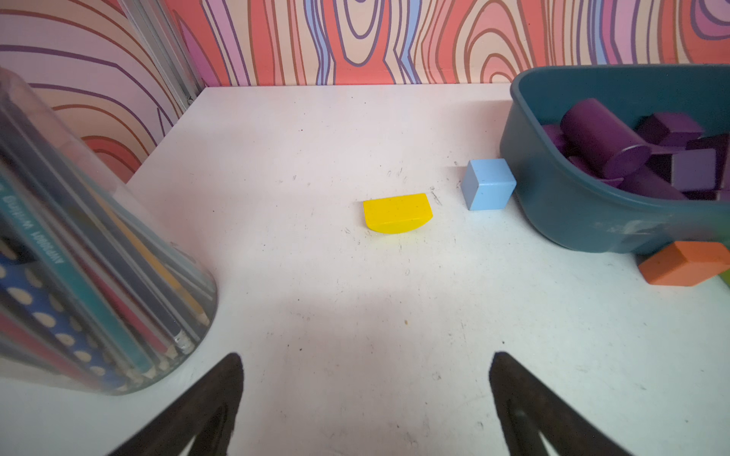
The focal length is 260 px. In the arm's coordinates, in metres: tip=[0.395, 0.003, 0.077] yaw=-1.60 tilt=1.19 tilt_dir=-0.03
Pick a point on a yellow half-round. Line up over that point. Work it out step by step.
Yellow half-round: pixel (397, 213)
Where the gripper would land: (367, 400)
Gap right in the image: about 0.025 m
Gap up in the image: about 0.115 m
Image right, in the arm's axes = (cos(yaw), sin(yaw)) = (cos(-1.60), sin(-1.60)) = (-0.029, -1.000)
Image up, in the arm's axes = (-sin(yaw), cos(yaw)) = (1.000, -0.029)
Move = gap right * image right + gap up * image up = 0.025 * (-0.029, -1.000) + 0.115 * (1.000, -0.029) = (0.114, -0.028) m
New position = tip + move = (0.395, 0.003) + (0.114, -0.028) = (0.509, -0.025) m
Length of the move = sqrt(0.114^2 + (-0.028)^2) = 0.117 m
Lined up already (within 0.02 m)? 0.117 >= 0.02, so no
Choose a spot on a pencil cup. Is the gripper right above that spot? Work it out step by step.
Pencil cup: pixel (78, 256)
Where the gripper would land: (367, 400)
Gap right in the image: about -0.115 m
Gap up in the image: about 0.033 m
Image right, in the arm's axes = (cos(yaw), sin(yaw)) = (cos(-1.60), sin(-1.60)) = (-0.029, -1.000)
Image up, in the arm's axes = (-sin(yaw), cos(yaw)) = (1.000, -0.029)
Move = gap right * image right + gap up * image up = -0.115 * (-0.029, -1.000) + 0.033 * (1.000, -0.029) = (0.036, 0.114) m
New position = tip + move = (0.395, 0.003) + (0.036, 0.114) = (0.431, 0.117) m
Length of the move = sqrt(0.036^2 + 0.114^2) = 0.120 m
Lined up (within 0.02 m)? 0.120 >= 0.02, so no
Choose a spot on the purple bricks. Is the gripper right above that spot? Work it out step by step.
Purple bricks: pixel (604, 138)
Where the gripper would land: (367, 400)
Gap right in the image: about 0.175 m
Gap up in the image: about 0.142 m
Image right, in the arm's axes = (cos(yaw), sin(yaw)) = (cos(-1.60), sin(-1.60)) = (-0.029, -1.000)
Image up, in the arm's axes = (-sin(yaw), cos(yaw)) = (1.000, -0.029)
Move = gap right * image right + gap up * image up = 0.175 * (-0.029, -1.000) + 0.142 * (1.000, -0.029) = (0.137, -0.179) m
New position = tip + move = (0.395, 0.003) + (0.137, -0.179) = (0.532, -0.176) m
Length of the move = sqrt(0.137^2 + (-0.179)^2) = 0.225 m
Lined up (within 0.02 m)? 0.225 >= 0.02, so no
